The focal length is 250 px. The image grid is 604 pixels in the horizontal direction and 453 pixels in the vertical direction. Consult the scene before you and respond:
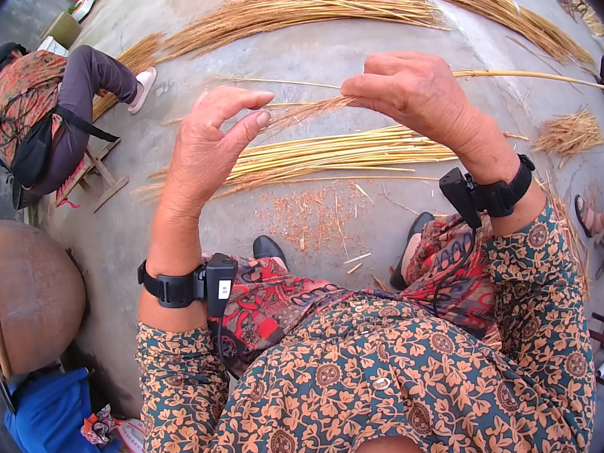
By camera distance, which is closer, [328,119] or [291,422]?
[291,422]

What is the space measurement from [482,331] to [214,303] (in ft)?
1.25

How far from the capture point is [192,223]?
0.21 metres

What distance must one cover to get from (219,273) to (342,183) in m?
0.54

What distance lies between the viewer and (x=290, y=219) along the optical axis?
28.03 inches

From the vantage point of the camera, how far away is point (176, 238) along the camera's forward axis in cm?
20.1

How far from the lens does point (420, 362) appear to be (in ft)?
0.59

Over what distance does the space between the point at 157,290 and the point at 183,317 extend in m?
0.04

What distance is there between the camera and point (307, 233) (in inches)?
27.78

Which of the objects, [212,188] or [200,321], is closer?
[212,188]

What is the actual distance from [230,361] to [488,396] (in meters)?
0.34

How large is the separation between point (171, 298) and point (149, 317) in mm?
43

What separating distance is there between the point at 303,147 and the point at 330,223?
236 millimetres

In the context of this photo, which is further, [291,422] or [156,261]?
[156,261]

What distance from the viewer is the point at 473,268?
27.1cm

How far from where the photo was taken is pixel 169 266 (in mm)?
207

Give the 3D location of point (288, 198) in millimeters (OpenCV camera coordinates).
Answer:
(-41, -81, 717)

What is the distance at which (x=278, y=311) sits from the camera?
383 millimetres

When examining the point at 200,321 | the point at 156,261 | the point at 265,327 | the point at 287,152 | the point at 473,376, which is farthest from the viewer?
the point at 287,152

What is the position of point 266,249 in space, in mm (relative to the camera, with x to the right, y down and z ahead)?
(-102, 64, 693)

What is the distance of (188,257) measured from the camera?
219 mm

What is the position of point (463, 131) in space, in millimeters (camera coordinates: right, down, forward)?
(140, -83, 167)

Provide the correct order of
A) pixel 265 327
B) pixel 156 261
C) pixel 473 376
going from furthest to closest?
pixel 265 327, pixel 156 261, pixel 473 376
